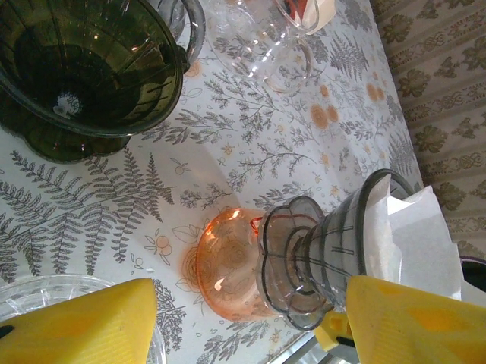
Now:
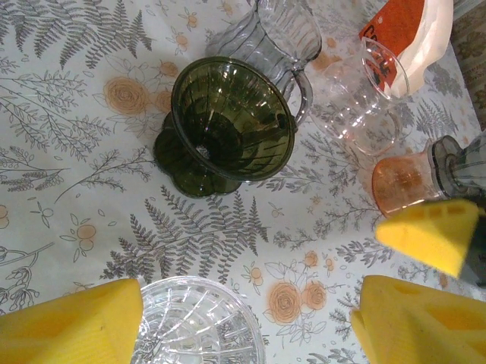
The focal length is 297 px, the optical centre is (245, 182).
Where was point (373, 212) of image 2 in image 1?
[291, 156]
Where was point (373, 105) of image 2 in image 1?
[282, 35]
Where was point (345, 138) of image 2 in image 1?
[255, 76]
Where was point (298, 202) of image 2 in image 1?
[207, 153]
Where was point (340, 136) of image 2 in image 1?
[250, 75]
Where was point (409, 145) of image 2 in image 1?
[324, 83]
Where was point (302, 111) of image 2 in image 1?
[194, 42]
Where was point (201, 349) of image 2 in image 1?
hidden
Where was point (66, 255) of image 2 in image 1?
out of view
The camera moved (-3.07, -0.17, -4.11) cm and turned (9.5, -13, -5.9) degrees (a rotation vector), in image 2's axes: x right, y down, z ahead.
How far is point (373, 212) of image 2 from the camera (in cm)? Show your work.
Match in image 1: (291, 156)
Lens distortion: small
Corrected for the turn = (291, 156) rotated by (-9.5, 13, 5.9) degrees = (364, 214)
Disparity in x = 364 - 373 = -9 px, too small to triangulate
Depth by eye ≈ 40.1 cm
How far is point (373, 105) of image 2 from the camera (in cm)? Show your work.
Match in image 1: (282, 35)
Lens distortion: small
Corrected for the turn = (282, 35) rotated by (-9.5, 13, 5.9) degrees = (362, 93)
Disparity in y = 93 - 105 = -12 px
Pixels from centre = 93 - 182 = -89 px
Depth = (focal length * move down - pixels from centre * move ahead) / disparity = (297 * (-0.17) - (-89) * (-4.11)) / (-12) = (-50.49 - 365.79) / (-12) = -416.28 / (-12) = 34.7 cm
